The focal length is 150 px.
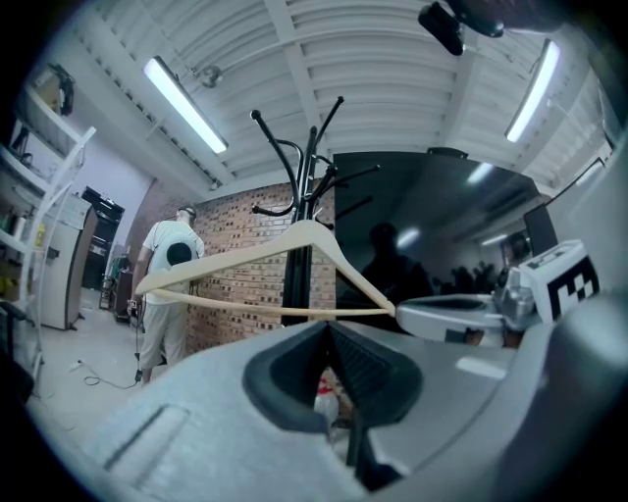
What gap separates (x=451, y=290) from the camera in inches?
11.51

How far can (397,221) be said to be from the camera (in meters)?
0.38

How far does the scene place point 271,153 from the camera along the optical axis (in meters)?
1.61

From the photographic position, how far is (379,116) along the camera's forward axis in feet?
3.69

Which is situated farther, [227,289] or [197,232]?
[197,232]

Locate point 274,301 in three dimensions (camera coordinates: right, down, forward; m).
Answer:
(-0.380, 0.435, 1.151)

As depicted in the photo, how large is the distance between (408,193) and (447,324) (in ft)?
1.39

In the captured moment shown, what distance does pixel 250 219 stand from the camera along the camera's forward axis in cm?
149.1

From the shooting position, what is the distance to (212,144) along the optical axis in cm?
103.8

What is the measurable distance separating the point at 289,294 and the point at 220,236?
168.0 centimetres

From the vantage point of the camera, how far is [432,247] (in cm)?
33.6

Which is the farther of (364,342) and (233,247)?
(233,247)

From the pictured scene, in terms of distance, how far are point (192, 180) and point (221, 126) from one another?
0.91 meters

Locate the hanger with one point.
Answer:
[246,260]

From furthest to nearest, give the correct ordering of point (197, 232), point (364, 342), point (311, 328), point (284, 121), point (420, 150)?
1. point (197, 232)
2. point (420, 150)
3. point (284, 121)
4. point (311, 328)
5. point (364, 342)

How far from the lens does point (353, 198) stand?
1.401ft

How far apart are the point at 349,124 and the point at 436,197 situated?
4.720ft

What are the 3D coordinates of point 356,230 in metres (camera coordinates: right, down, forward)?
(0.099, -0.049, 0.393)
